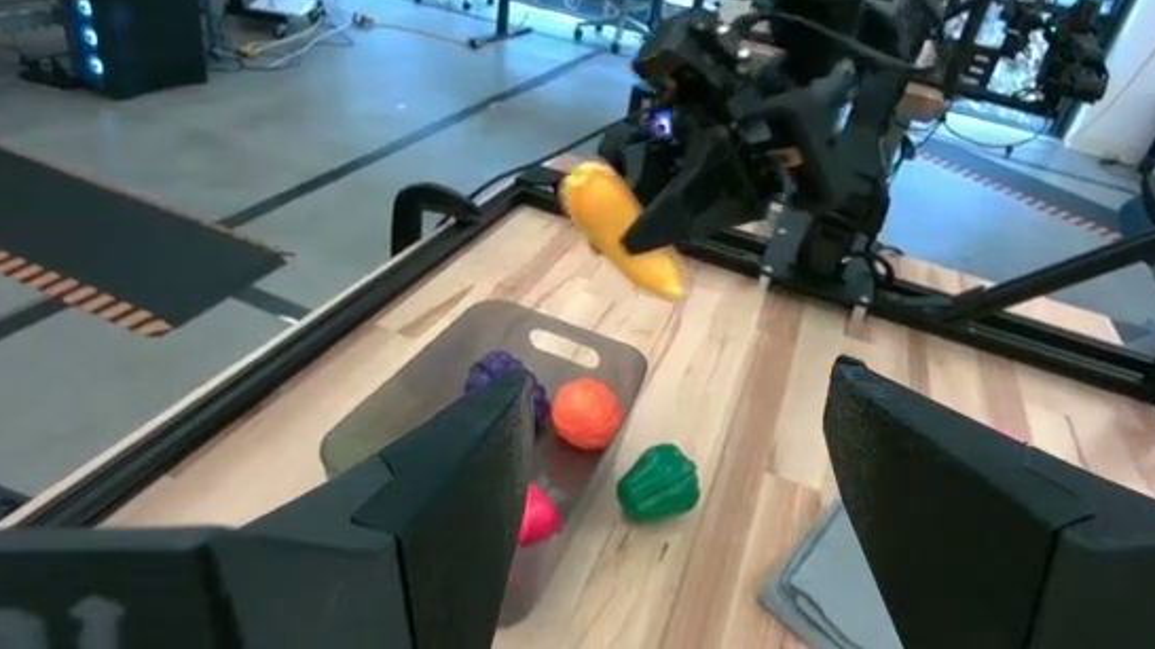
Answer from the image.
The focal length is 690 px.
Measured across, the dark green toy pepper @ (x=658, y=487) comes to 2.1 in.
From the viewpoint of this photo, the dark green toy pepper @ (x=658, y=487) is 17.6 in away.
